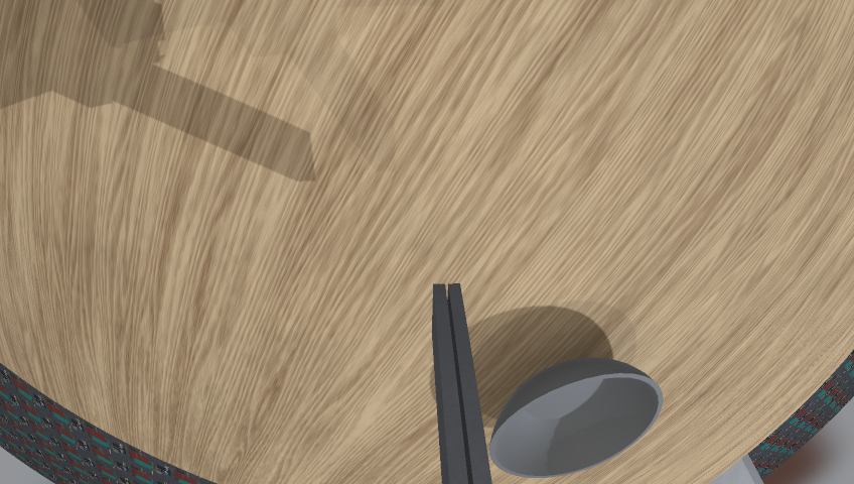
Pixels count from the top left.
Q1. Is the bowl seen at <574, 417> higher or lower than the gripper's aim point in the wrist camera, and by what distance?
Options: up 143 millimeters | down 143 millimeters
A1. down 143 millimeters

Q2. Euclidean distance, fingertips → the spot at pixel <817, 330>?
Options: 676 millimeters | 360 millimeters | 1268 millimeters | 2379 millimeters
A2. 360 millimeters

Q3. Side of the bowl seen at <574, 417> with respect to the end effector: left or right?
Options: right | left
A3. right

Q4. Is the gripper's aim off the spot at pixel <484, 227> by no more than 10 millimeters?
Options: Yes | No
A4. No

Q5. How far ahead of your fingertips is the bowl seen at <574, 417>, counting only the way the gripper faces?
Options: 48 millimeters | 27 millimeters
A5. 48 millimeters

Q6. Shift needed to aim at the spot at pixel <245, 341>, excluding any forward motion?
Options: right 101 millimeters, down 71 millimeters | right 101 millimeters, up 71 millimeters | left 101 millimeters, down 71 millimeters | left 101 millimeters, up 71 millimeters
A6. left 101 millimeters, down 71 millimeters

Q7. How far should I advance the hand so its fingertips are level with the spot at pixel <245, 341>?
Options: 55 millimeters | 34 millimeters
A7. 55 millimeters

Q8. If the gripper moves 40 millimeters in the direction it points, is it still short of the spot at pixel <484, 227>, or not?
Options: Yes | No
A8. Yes

